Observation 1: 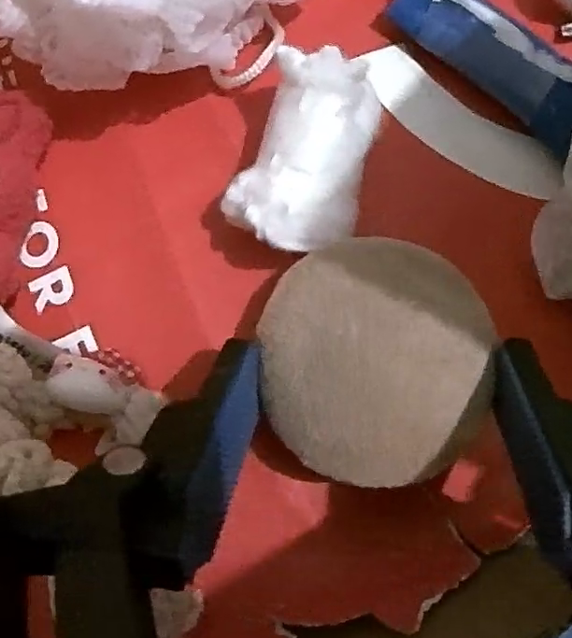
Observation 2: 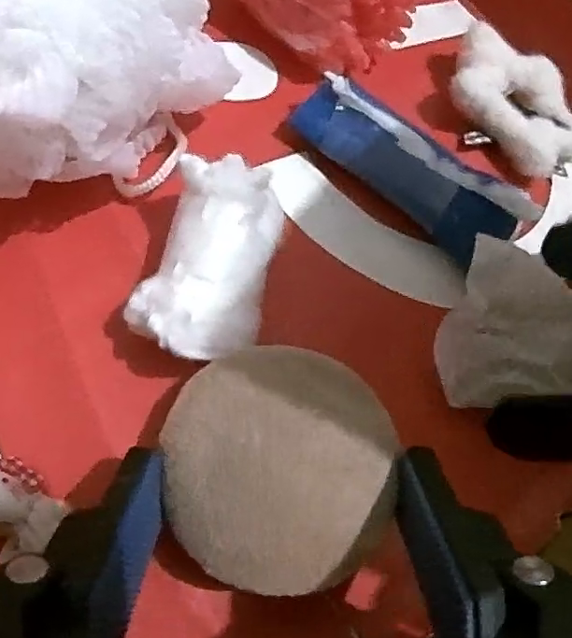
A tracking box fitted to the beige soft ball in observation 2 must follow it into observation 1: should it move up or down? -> Up
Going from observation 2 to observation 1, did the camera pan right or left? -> Left
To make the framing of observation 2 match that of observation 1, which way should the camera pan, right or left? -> Left
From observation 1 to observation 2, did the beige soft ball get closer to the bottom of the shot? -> Yes
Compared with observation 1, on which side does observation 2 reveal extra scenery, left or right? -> Right
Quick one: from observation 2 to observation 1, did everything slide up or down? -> Up
